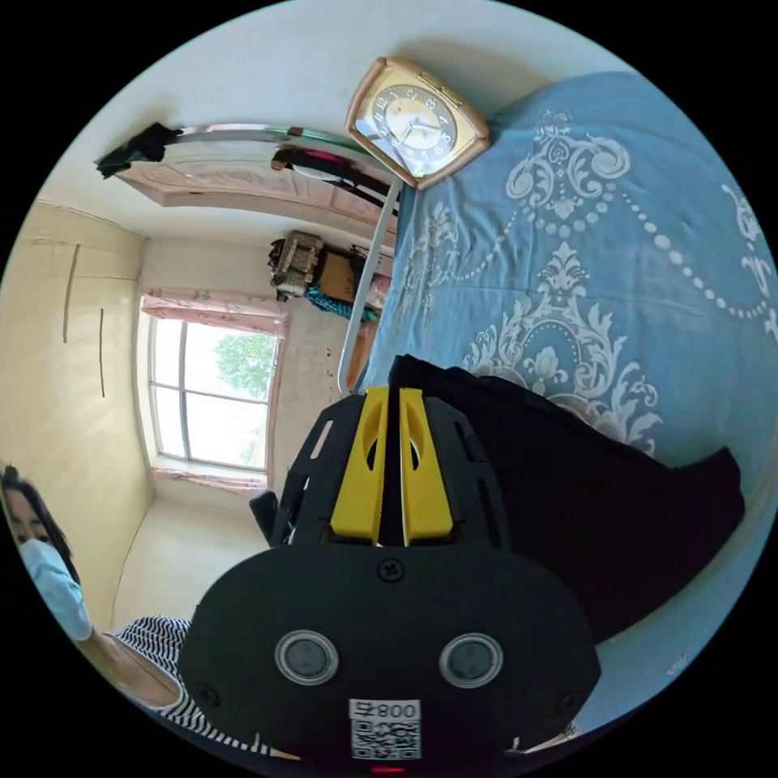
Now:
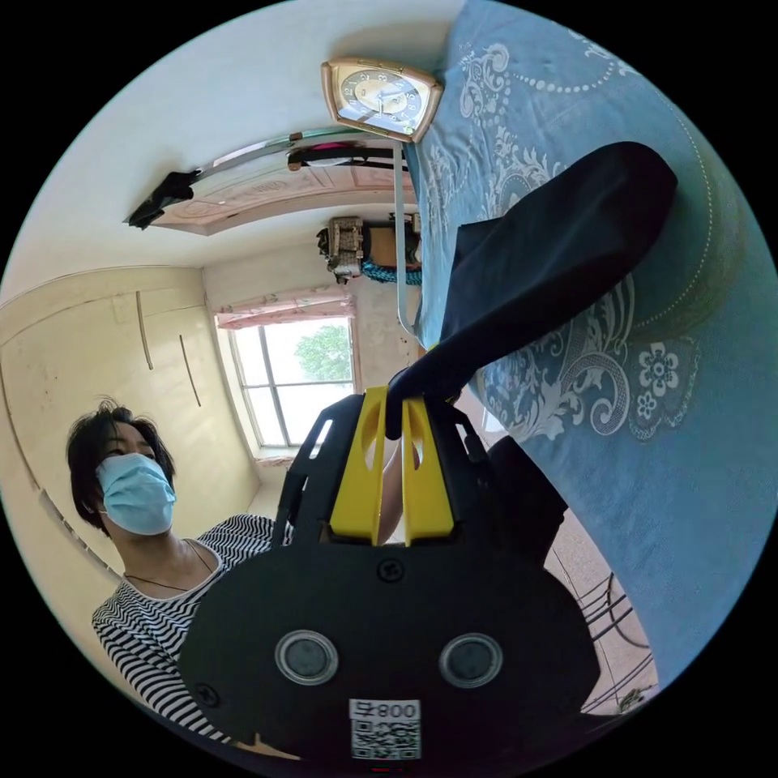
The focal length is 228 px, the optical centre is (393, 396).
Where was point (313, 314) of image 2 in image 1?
[242, 324]
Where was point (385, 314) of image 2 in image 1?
[316, 342]
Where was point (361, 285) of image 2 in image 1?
[300, 307]
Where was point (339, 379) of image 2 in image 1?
[253, 399]
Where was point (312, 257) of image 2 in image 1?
[259, 264]
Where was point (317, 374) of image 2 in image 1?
[231, 388]
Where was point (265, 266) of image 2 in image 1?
[209, 257]
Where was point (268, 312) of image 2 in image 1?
[197, 308]
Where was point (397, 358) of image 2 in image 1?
[319, 391]
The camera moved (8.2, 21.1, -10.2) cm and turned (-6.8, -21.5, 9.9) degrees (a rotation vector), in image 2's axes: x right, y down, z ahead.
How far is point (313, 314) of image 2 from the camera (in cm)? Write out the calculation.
In image 1: (242, 324)
Lens distortion: too large to triangulate
Depth ≈ 343.1 cm
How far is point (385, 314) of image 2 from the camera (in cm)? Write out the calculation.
In image 1: (316, 342)
Lens distortion: small
With the camera's turn undone = (316, 342) rotated by (6.8, 21.5, -9.9) degrees = (393, 323)
Shift in y = 323 - 314 = 9 px, too small to triangulate
Depth ≈ 360.2 cm
